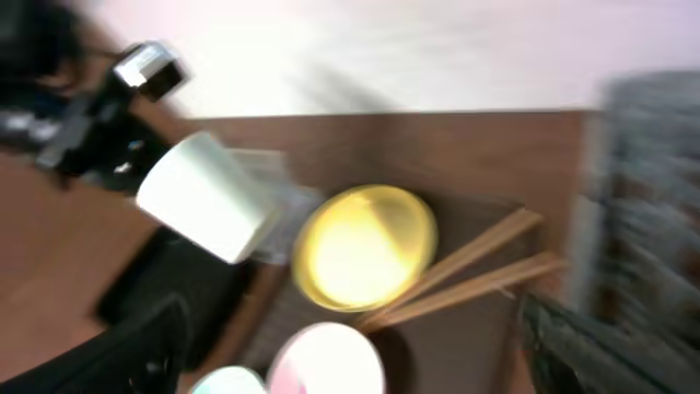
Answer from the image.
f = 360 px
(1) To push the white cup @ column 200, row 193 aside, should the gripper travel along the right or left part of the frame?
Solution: Left
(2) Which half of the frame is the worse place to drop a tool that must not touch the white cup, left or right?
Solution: Left
